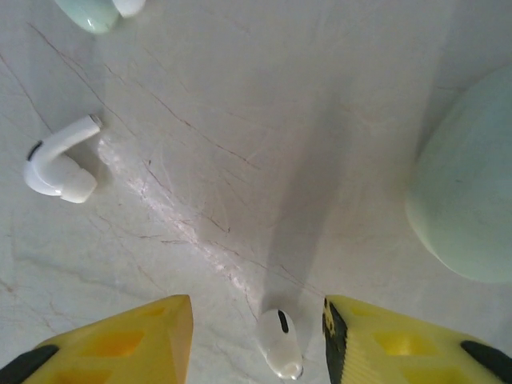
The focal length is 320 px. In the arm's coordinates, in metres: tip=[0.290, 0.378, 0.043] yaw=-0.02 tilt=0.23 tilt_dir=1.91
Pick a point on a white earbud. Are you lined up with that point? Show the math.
White earbud: pixel (280, 345)
Where the gripper would land: (262, 269)
Offset right in the picture ≈ 0.008 m
Offset up in the picture ≈ -0.028 m
Picture right, in the arm's axes = (cos(yaw), sin(yaw)) = (cos(-0.02), sin(-0.02)) = (1.000, -0.020)
Picture up, in the arm's axes = (-sin(yaw), cos(yaw)) = (0.020, 1.000)
Move = offset right × picture right + offset up × picture up = 0.008 × (1.000, -0.020) + (-0.028) × (0.020, 1.000) = (0.007, -0.028) m
New position = tip + move = (0.290, 0.378) + (0.007, -0.028) = (0.297, 0.350) m
Length of the move = √(0.007² + (-0.028)²) = 0.029 m
Lined up (within 0.02 m)? 0.029 ≥ 0.02, so no
